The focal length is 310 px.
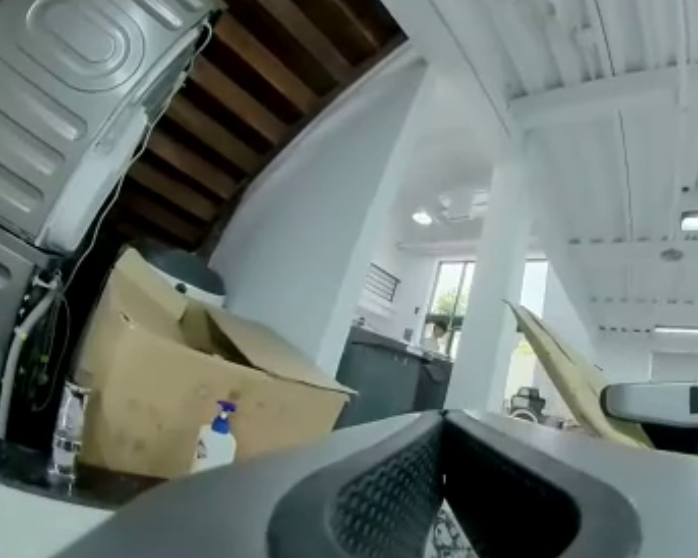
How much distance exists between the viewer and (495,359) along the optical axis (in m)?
1.383

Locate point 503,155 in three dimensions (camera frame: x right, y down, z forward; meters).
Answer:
(0.966, -0.808, 1.713)

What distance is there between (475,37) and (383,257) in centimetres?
378.4

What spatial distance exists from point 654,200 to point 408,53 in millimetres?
2219

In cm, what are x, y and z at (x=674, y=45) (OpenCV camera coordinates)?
(151.2, -118.9, 72.1)

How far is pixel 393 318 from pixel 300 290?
3.771 m

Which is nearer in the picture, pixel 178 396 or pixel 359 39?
pixel 178 396

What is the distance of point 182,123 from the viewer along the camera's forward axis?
168.4 centimetres

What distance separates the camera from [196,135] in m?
1.747

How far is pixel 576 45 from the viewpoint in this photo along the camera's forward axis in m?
1.056

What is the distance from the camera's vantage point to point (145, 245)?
1.328 meters

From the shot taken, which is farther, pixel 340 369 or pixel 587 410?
pixel 340 369

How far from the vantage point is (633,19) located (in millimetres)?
761

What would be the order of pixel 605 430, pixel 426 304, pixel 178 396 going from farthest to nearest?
pixel 426 304, pixel 178 396, pixel 605 430

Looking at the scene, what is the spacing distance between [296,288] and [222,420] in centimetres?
77.2

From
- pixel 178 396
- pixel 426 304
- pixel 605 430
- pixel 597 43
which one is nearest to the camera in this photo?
pixel 605 430

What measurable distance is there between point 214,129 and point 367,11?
1121 millimetres

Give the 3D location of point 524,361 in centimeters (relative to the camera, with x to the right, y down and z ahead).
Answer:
(293.0, 147.3, 459.9)

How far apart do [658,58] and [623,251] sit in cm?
208.2

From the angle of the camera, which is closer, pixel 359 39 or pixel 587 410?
pixel 587 410

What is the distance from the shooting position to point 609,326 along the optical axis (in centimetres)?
382.4

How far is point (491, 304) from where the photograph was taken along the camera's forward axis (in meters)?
1.508

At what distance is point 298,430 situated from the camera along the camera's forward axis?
71.1 cm
